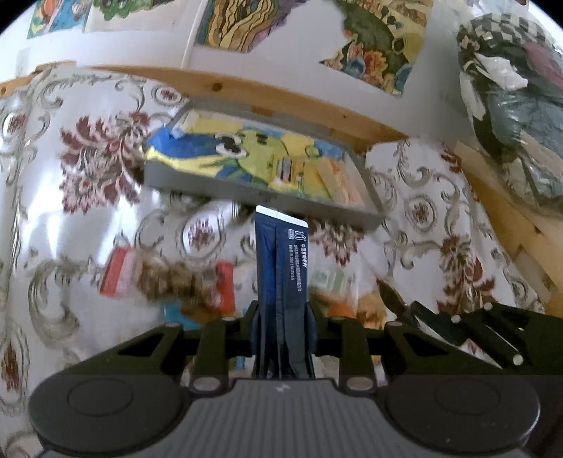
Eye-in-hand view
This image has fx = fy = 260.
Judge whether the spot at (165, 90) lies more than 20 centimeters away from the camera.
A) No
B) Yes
B
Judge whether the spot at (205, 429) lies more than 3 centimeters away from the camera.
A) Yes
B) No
A
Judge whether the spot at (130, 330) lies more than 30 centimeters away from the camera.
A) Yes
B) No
B
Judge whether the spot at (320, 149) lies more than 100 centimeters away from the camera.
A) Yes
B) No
B
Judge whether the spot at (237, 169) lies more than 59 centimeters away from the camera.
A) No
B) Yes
A
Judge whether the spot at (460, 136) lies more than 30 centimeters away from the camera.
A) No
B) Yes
B
